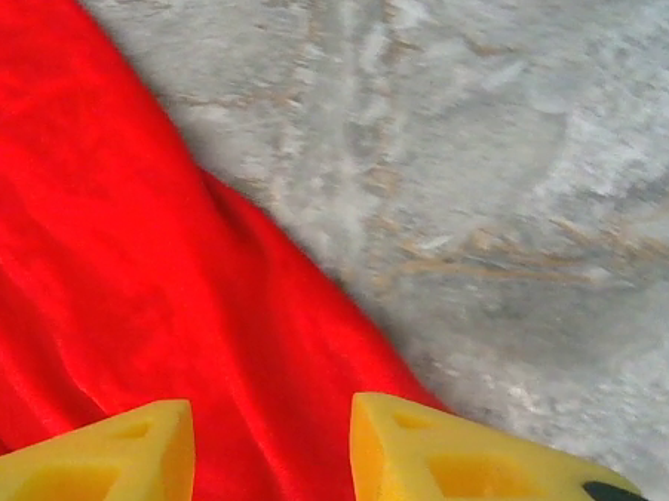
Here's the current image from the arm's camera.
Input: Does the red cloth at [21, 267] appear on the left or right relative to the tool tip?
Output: left
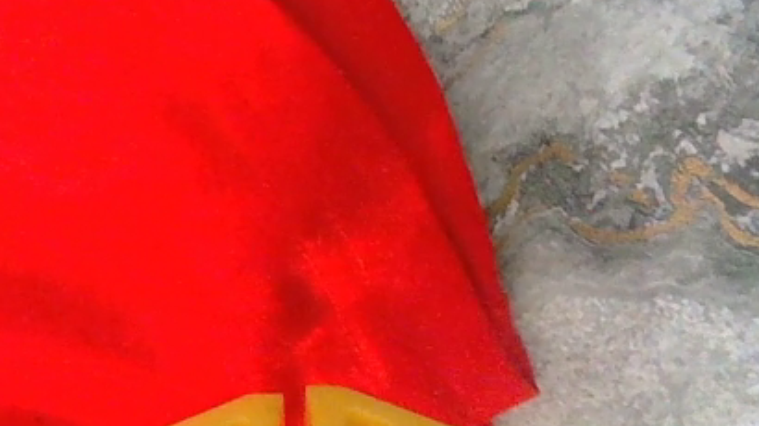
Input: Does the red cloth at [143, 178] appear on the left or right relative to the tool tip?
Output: left
